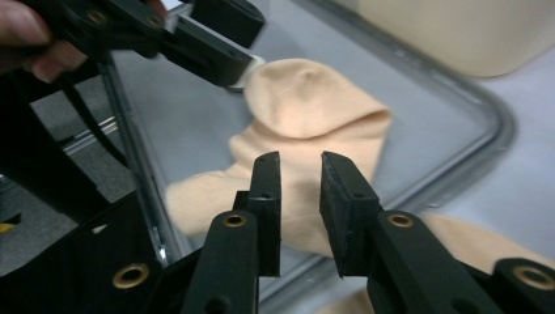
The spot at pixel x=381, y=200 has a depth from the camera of 14.4cm.
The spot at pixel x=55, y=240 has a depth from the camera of 100.7cm.
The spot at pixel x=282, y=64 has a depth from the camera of 16.9cm.
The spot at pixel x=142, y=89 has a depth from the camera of 23.7cm.
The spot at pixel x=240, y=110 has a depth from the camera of 20.0cm.
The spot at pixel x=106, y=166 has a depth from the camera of 112.9cm.
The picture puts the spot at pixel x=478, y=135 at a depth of 15.3cm.
